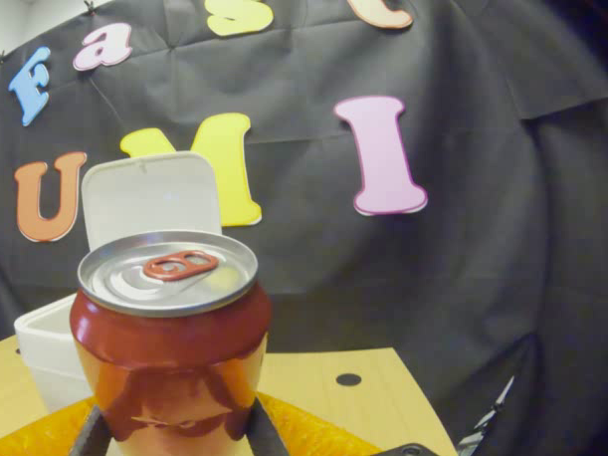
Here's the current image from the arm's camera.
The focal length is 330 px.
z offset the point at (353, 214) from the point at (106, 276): 24.8 inches
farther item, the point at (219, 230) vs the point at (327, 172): The point at (327, 172)
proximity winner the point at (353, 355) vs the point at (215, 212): The point at (215, 212)
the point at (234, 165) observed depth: 28.7 inches
